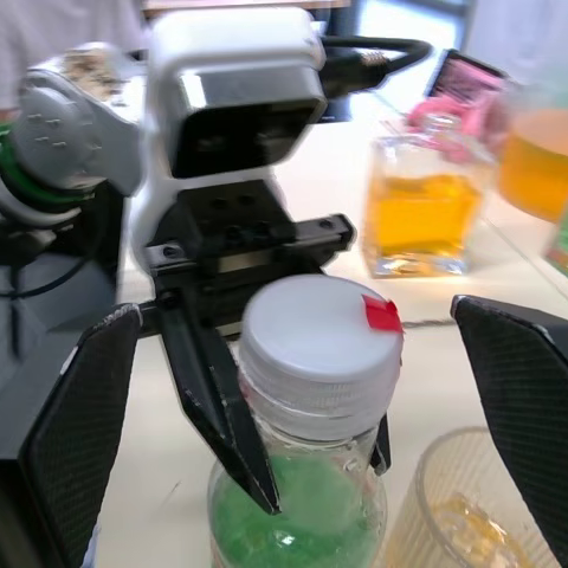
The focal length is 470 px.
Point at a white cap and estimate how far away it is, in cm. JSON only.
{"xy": [320, 372], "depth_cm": 9.4}
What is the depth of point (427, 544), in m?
0.172
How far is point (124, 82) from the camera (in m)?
0.226
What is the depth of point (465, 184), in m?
0.381
